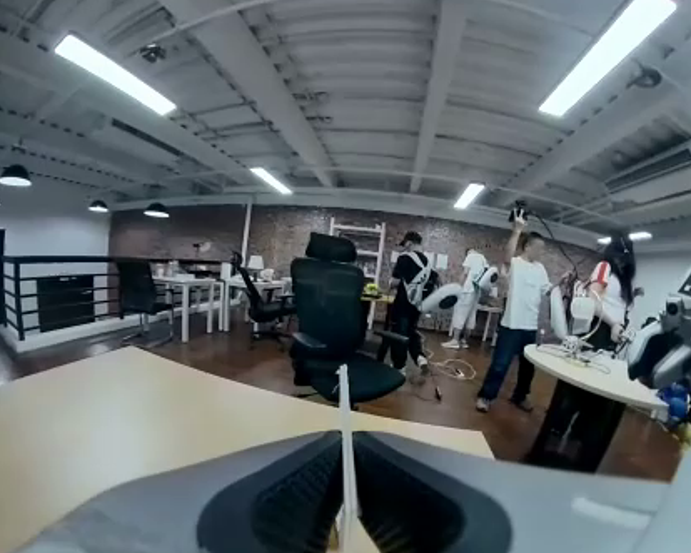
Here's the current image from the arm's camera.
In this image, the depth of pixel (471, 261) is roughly 3.75 metres.
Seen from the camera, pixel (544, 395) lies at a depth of 2.20 metres.
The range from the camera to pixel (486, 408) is 1.85 metres.
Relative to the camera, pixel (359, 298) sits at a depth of 1.54 metres.
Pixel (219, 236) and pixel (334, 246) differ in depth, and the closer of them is pixel (334, 246).
